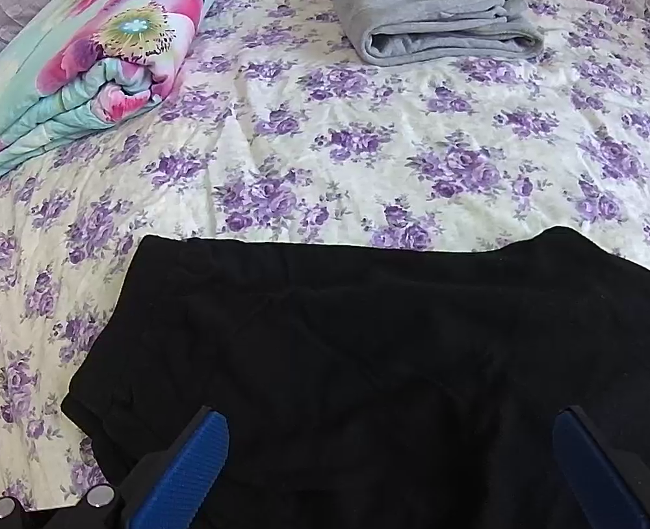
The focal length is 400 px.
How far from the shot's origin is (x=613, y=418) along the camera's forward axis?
0.573 feet

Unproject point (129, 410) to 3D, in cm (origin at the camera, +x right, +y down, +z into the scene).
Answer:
(-11.6, 7.9, 19.9)

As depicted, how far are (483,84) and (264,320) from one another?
31.2 cm

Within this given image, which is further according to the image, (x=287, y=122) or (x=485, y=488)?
(x=287, y=122)

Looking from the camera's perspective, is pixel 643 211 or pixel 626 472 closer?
pixel 626 472

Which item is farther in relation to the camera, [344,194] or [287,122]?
[287,122]

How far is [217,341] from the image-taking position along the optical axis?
22.3cm

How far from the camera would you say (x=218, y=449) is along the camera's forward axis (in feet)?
0.35

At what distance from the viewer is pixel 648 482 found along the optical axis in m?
0.05

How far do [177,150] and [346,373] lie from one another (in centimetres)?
25.9

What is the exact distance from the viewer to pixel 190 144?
0.35 meters

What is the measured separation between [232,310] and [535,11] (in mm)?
593

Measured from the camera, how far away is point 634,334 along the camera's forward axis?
0.20 m

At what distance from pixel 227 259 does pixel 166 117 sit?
0.689 feet

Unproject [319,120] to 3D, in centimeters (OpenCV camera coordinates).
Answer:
(-0.8, -13.3, 35.4)

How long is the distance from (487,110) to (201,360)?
0.32 m

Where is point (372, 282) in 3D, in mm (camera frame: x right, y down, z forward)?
(29, 11, 244)

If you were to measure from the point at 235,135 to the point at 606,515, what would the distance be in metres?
0.37

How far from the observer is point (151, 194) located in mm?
319

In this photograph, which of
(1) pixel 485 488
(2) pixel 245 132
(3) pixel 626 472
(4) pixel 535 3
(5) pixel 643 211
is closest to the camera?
(3) pixel 626 472

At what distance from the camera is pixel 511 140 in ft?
1.02

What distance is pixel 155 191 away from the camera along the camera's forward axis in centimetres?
32.0

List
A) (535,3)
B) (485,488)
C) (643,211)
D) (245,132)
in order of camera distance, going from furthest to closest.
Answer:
(535,3)
(245,132)
(643,211)
(485,488)
